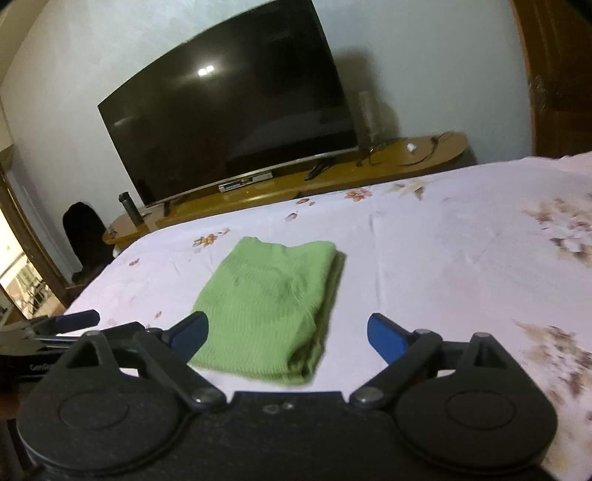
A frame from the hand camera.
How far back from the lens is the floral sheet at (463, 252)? From the lens, the floral sheet at (463, 252) is about 0.357 metres away.
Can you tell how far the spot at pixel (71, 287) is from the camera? The image puts the spot at pixel (71, 287) at a depth of 1.927 metres.
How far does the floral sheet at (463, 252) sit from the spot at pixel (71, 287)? The floral sheet at (463, 252) lies at a distance from the spot at pixel (71, 287) of about 2.774 metres.
